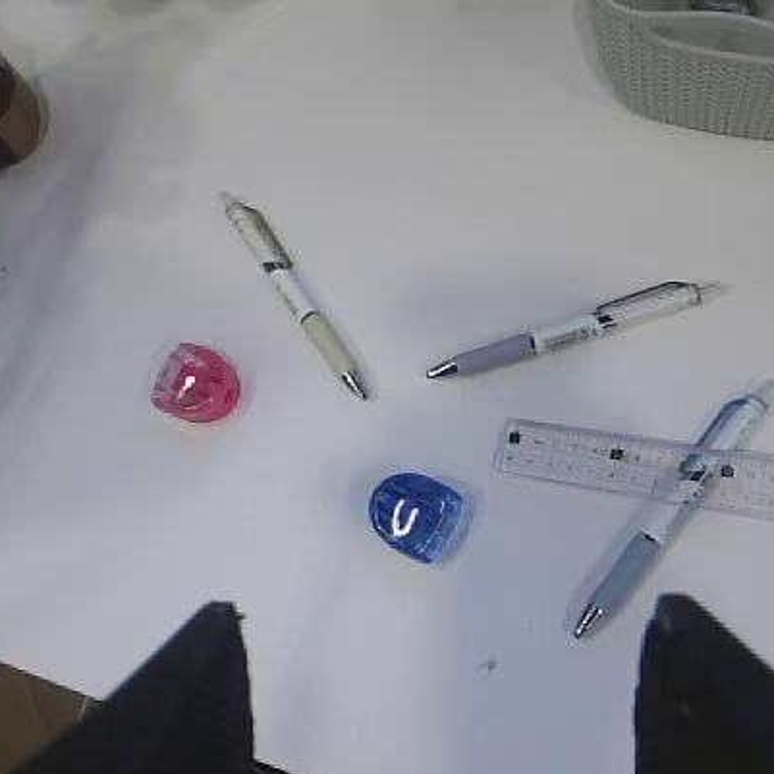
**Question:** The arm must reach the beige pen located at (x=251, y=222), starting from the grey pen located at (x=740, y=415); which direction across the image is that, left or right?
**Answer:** left

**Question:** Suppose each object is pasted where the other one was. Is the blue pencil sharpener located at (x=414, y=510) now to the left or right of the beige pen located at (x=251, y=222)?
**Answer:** left

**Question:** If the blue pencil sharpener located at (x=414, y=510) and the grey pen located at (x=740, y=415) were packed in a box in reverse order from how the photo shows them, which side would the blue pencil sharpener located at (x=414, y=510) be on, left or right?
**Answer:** right

